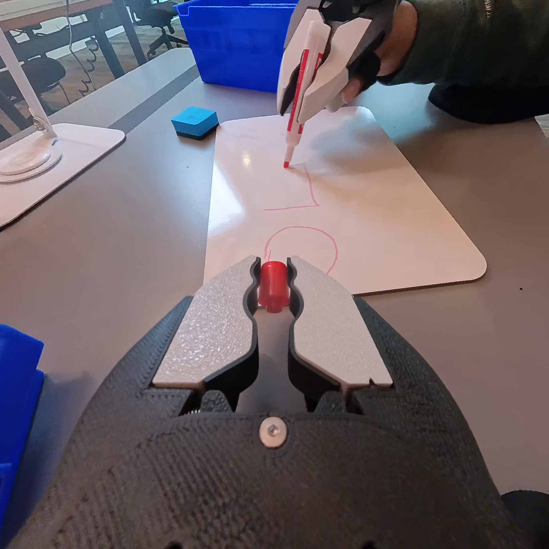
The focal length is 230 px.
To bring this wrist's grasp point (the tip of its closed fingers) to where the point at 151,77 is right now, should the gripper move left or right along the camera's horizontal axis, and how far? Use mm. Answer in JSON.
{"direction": "left", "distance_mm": 267}

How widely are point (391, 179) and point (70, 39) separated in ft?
7.024

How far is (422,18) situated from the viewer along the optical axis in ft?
0.777

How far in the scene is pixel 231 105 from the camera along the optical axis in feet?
1.283

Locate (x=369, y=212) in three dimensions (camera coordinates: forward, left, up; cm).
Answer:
(22.8, -9.4, 6.2)

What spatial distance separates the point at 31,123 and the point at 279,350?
63.61 inches

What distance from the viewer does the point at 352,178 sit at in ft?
0.849

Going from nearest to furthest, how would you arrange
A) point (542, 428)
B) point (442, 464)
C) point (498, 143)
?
point (442, 464) → point (542, 428) → point (498, 143)

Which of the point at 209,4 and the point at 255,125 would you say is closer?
the point at 255,125

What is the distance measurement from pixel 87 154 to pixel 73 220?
136 millimetres

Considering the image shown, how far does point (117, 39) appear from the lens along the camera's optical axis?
3.698 metres

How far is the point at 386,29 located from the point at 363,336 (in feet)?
0.875

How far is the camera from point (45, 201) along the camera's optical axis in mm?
271

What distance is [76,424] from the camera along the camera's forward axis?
14.1 cm

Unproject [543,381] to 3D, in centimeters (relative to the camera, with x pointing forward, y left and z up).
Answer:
(13.9, -16.2, -6.4)

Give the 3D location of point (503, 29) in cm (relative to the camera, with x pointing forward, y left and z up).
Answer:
(24.6, -24.5, 26.3)

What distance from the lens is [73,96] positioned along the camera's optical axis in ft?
7.799

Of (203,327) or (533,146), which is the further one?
(533,146)

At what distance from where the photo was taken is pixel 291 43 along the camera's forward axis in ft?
0.735

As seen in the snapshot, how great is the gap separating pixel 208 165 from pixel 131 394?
0.955ft

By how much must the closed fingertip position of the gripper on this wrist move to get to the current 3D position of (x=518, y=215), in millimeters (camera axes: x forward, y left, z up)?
(70, -227, 46)

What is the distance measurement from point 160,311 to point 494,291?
25.5 centimetres

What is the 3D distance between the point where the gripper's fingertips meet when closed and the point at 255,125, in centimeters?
29.6

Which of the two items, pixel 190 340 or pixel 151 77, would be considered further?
pixel 151 77

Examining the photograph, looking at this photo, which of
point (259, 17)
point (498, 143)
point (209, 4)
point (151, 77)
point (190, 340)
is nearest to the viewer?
point (190, 340)

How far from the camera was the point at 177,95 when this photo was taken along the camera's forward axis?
43.3 centimetres

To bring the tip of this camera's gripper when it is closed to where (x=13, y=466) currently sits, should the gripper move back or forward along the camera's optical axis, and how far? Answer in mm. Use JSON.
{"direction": "back", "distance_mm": 24}
